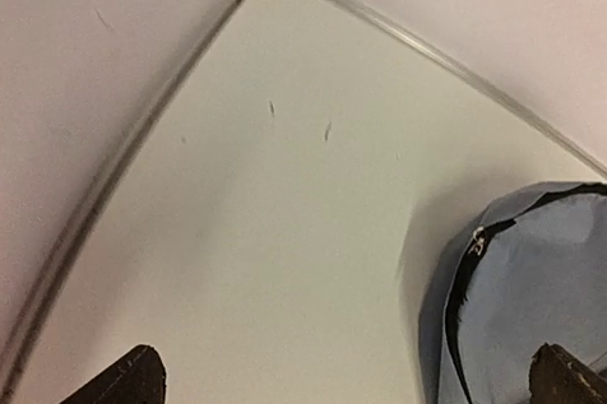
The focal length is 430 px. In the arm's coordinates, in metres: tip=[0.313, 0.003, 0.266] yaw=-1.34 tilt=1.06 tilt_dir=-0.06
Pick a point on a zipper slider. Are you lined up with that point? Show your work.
Zipper slider: pixel (478, 237)
Spot straight below the gripper: (203, 375)
Error right in the image ≈ 0.206 m
Error up in the image ≈ 0.119 m
Image right, in the arm's axes = (cos(yaw), sin(yaw)) = (cos(-1.34), sin(-1.34)) = (0.229, -0.973)
Image up, in the arm's axes = (-sin(yaw), cos(yaw)) = (0.973, 0.229)
Move = error right × image right + error up × image up = 0.206 × (0.229, -0.973) + 0.119 × (0.973, 0.229) = (0.163, -0.173) m
Goal = tip + move = (0.313, 0.003) + (0.163, -0.173) = (0.476, -0.170) m
Length of the move = √(0.163² + (-0.173)²) = 0.238 m
Lined up (within 0.02 m)? 0.238 ≥ 0.02, so no
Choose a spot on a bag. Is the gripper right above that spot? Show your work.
Bag: pixel (551, 268)
Spot straight below the gripper: (203, 375)
Error right in the image ≈ 0.303 m
Error up in the image ≈ 0.098 m
Image right, in the arm's axes = (cos(yaw), sin(yaw)) = (cos(-1.34), sin(-1.34)) = (0.229, -0.973)
Image up, in the arm's axes = (-sin(yaw), cos(yaw)) = (0.973, 0.229)
Move = error right × image right + error up × image up = 0.303 × (0.229, -0.973) + 0.098 × (0.973, 0.229) = (0.165, -0.272) m
Goal = tip + move = (0.313, 0.003) + (0.165, -0.272) = (0.478, -0.269) m
Length of the move = √(0.165² + (-0.272)²) = 0.318 m
Lined up (within 0.02 m)? 0.318 ≥ 0.02, so no
